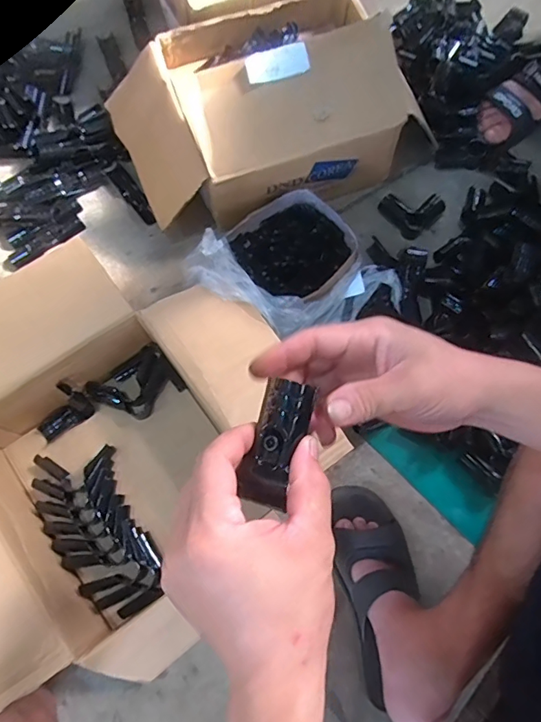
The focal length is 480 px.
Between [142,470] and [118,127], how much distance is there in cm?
58.0

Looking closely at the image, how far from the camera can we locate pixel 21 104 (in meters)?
0.873

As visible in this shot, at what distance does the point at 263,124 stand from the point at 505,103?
0.452 meters

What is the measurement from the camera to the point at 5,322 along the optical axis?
2.127 feet

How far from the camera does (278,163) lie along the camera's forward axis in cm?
73.4

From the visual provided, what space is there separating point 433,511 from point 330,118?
1.949 ft

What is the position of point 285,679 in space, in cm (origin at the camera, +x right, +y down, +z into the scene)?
(0.7, 15.5, 22.8)

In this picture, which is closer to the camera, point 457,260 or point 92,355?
point 92,355

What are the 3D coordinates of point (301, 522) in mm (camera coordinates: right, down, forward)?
(17, 88, 260)

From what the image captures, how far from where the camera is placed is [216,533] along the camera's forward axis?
0.237m

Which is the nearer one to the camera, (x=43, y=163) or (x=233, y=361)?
(x=233, y=361)

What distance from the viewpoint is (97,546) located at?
0.652 meters

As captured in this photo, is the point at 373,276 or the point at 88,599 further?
the point at 373,276

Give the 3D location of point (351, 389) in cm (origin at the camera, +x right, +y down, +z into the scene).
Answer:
(5.2, 1.8, 30.6)

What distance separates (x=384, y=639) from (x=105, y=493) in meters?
0.404

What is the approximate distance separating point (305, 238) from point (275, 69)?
0.763ft

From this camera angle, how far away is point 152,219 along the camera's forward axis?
81.7cm

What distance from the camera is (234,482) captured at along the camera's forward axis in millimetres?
264

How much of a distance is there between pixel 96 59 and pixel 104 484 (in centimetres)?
81.2

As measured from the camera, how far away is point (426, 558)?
2.173 ft

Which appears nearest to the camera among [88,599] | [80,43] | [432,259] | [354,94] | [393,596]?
[393,596]

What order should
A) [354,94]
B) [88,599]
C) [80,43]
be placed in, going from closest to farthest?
[88,599]
[354,94]
[80,43]

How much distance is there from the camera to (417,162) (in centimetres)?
87.0
